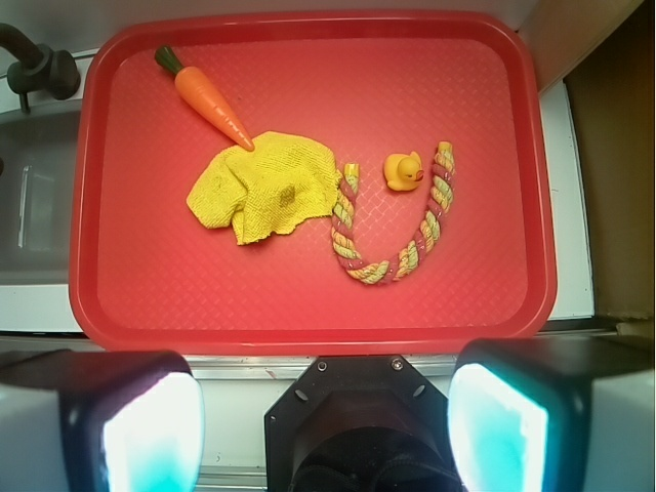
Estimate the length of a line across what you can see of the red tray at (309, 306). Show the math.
Real size ≈ 40.4 cm
Edge pixels: (75, 186), (546, 182)
Size in pixels = sqrt((546 - 75)^2 + (186 - 182)^2) = 471 px
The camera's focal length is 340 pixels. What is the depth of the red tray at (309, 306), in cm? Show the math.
Distance = focal length * real size / size in pixels = 340 * 40.4 / 471 = 29.2 cm
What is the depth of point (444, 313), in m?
0.28
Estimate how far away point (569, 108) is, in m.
0.29
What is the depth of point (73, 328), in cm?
30.2
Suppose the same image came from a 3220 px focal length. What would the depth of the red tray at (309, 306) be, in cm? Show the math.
Distance = focal length * real size / size in pixels = 3220 * 40.4 / 471 = 276.2 cm
